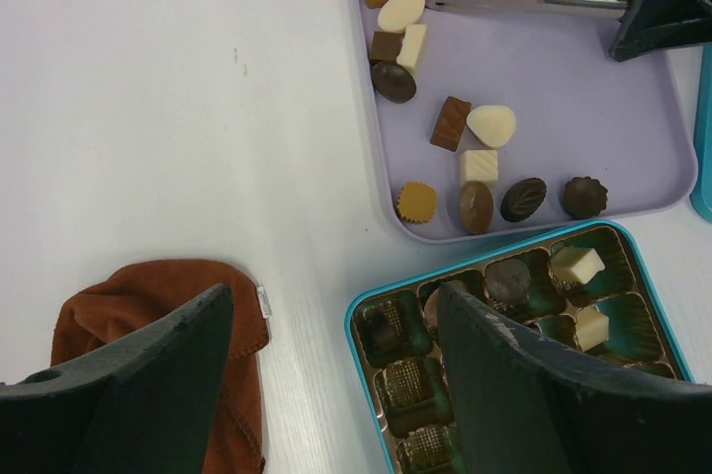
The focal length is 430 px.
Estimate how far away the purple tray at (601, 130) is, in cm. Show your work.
Real span ≈ 22.1 cm
Opposite edges: (380, 134), (676, 94)
Apparent span = √((676 - 380)² + (134 - 94)²) = 299 px
Distance from the camera = focal length × real span / apparent span = 430 × 22.1 / 299 = 31.8 cm
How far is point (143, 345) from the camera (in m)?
0.09
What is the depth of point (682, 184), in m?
0.30
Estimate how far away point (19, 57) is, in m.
0.36
